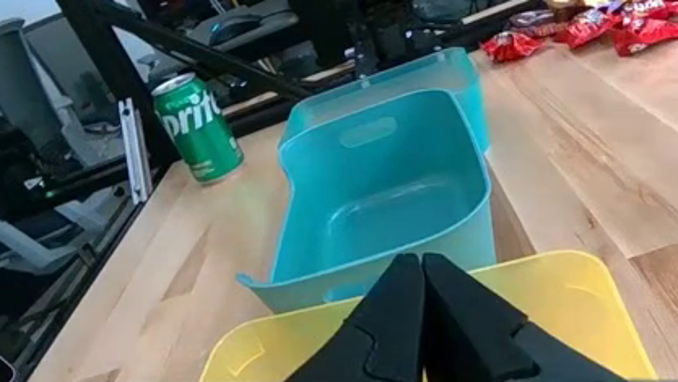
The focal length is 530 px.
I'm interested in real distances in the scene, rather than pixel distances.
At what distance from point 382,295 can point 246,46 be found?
1.146 m

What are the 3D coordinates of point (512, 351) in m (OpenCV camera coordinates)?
(0.022, 0.020, 0.064)

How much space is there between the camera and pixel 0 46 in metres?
1.736

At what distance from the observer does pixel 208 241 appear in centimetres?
52.1

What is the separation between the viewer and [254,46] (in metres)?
1.164

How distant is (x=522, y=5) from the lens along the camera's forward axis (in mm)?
733

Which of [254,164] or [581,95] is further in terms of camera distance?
[254,164]

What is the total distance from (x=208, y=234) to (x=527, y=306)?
36.9 centimetres

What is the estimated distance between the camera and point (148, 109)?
0.755 m

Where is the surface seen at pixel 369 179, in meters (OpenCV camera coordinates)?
(0.027, -0.010, 0.450)

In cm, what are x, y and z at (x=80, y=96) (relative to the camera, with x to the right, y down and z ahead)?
(-157.8, -58.0, 333.0)

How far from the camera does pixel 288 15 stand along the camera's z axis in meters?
1.160

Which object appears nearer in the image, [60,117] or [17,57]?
[17,57]

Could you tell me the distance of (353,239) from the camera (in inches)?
16.47

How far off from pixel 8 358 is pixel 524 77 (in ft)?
1.796

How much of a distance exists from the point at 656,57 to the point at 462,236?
37.2cm

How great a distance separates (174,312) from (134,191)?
12.30 inches

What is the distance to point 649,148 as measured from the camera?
37.1 centimetres

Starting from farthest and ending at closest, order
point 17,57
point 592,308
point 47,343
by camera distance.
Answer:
point 17,57 > point 47,343 > point 592,308

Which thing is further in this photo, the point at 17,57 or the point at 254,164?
the point at 17,57

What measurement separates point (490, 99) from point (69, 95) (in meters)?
3.314

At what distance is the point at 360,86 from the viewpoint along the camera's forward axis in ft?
1.833

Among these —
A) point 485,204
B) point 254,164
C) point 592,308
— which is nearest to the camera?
point 592,308
